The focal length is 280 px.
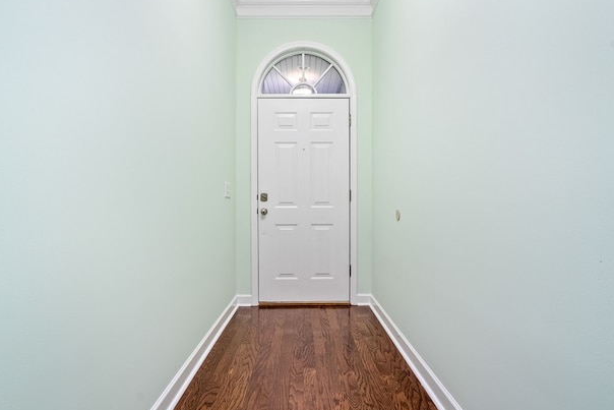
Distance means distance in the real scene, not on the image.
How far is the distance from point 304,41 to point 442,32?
63.9 inches

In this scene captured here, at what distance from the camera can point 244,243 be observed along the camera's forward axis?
2.63 m

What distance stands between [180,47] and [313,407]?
75.1 inches

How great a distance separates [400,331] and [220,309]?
1.31 meters

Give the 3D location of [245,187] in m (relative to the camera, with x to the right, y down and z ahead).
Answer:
(-0.58, -0.16, 2.62)

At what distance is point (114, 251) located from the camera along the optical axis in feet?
3.12

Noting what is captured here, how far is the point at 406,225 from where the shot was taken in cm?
181

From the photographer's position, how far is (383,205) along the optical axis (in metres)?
2.29

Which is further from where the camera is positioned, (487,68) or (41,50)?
(487,68)

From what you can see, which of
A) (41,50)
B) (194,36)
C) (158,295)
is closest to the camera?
(41,50)

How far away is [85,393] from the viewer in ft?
2.74

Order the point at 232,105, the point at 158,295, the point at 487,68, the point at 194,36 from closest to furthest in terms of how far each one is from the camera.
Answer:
the point at 487,68, the point at 158,295, the point at 194,36, the point at 232,105

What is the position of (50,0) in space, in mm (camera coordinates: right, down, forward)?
(-677, -539, 731)

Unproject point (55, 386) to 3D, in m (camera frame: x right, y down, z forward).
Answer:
(-0.67, 0.48, 0.75)

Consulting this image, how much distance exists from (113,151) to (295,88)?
2.05 m

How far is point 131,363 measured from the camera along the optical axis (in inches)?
40.7

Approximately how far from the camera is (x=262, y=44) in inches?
103

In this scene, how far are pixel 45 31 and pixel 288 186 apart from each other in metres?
2.01

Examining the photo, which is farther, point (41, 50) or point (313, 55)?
point (313, 55)

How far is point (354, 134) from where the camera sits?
2637mm

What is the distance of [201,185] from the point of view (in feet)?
5.75

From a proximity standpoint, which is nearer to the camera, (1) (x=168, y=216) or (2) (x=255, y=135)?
(1) (x=168, y=216)

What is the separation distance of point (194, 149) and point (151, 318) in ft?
3.06
